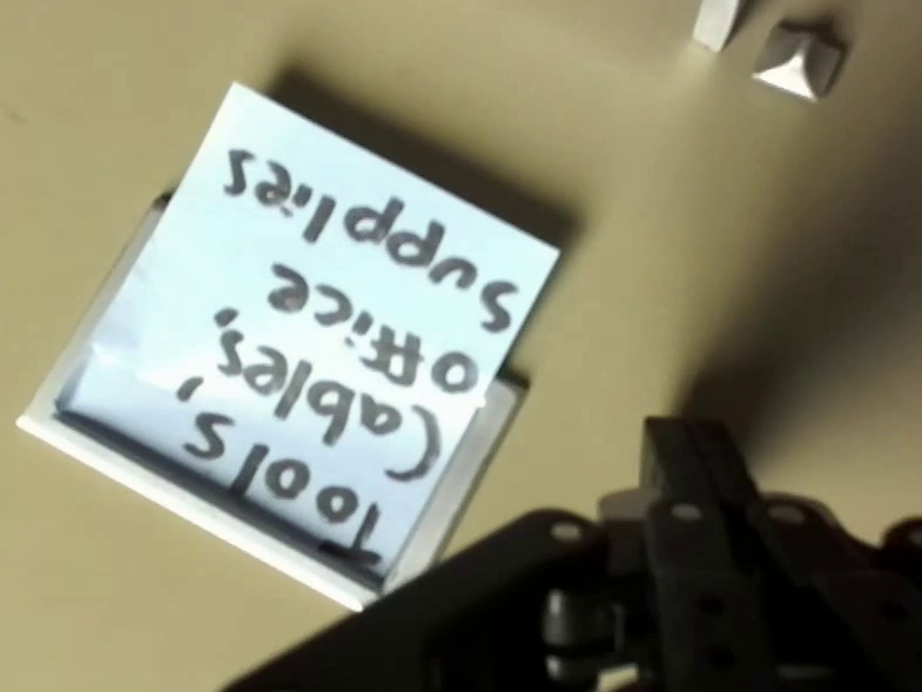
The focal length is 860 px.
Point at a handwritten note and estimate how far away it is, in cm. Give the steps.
Pixel: (311, 326)
Opposite edges: (148, 242), (473, 416)
Span in the image = √((473 - 148)² + (416 - 242)²) = 369 px
Actual span ≈ 8.9 cm
Distance from the camera = focal length · actual span / span in the image = 860 · 8.9 / 369 = 20.7 cm
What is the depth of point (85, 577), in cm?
20.6
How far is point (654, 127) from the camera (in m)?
0.209
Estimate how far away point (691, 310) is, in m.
0.205
